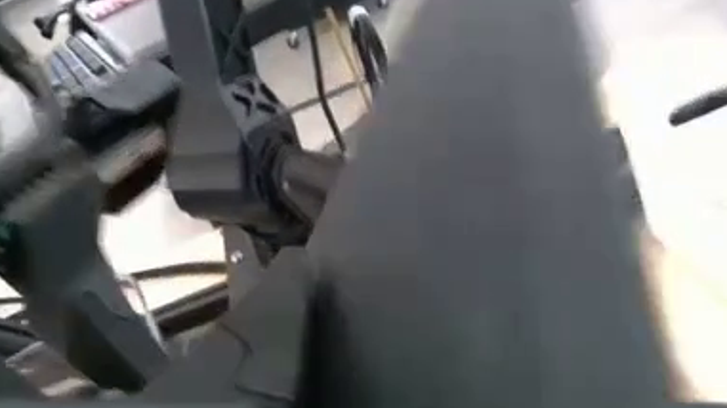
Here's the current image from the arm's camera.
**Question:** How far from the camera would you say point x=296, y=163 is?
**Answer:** Around 37.1 cm.

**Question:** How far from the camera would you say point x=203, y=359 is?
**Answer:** Around 6.5 cm.

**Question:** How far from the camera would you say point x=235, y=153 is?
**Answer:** Around 35.3 cm.

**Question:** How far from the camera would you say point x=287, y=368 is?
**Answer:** Around 6.5 cm.

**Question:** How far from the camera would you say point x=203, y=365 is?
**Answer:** Around 6.4 cm.

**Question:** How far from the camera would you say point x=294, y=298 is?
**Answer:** Around 8.1 cm.

